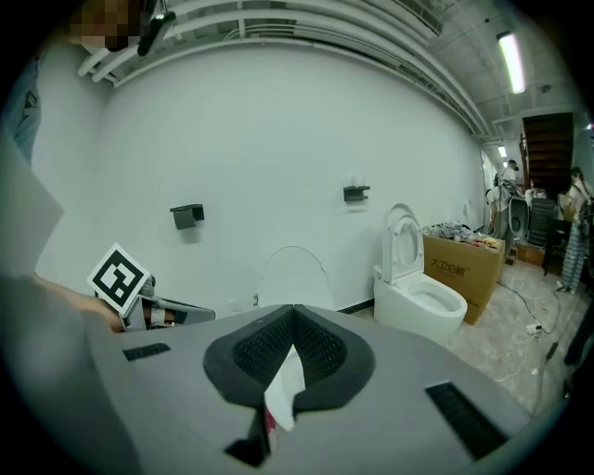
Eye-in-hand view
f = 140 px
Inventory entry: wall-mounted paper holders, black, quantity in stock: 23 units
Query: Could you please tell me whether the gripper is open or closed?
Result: Closed on something white
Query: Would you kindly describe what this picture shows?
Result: A wide-angle view from a gripper holding something white shows a room with pale walls, a white toilet, a cardboard box, a black-and-white square marker on the left, and people in the background on the right.
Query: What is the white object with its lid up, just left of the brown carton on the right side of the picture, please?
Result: It is a toilet.
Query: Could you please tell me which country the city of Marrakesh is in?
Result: Marrakesh is in Morocco.
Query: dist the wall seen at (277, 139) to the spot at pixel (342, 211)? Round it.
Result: 26 inches
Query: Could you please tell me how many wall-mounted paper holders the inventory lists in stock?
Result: The inventory lists 23 units in stock.
